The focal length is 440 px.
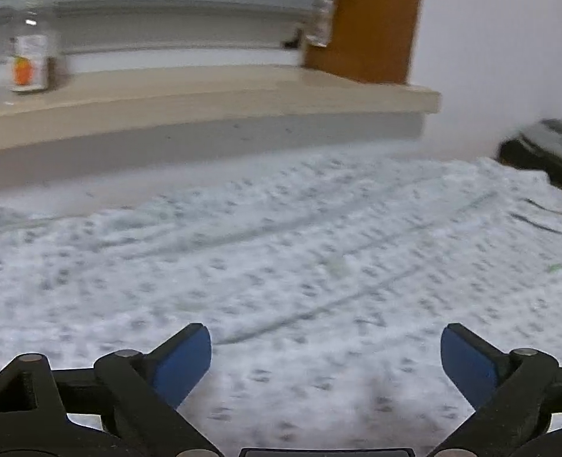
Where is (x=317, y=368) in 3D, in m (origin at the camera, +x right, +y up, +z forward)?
(0.019, -0.077, 0.233)

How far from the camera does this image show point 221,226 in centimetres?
35.2

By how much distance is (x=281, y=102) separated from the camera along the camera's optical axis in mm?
396

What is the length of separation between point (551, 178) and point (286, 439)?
64.3 centimetres

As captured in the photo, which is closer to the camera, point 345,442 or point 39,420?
point 39,420

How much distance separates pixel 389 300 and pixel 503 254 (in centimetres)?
15.6

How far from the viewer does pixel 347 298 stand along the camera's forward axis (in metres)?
0.29

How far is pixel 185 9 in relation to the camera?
416 millimetres

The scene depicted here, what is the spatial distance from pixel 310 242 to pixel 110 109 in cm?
18.8

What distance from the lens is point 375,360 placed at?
0.24 m

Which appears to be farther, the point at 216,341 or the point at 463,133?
the point at 463,133

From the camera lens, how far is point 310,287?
0.29 meters

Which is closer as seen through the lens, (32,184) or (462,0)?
(32,184)

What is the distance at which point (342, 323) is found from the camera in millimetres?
266

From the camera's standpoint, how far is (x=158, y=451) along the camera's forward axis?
0.06 m

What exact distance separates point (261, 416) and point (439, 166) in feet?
1.39

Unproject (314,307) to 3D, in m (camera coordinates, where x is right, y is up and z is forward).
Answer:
(0.021, -0.050, 0.275)

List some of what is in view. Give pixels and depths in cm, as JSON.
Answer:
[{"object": "small jar", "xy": [32, 57], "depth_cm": 30.2}]
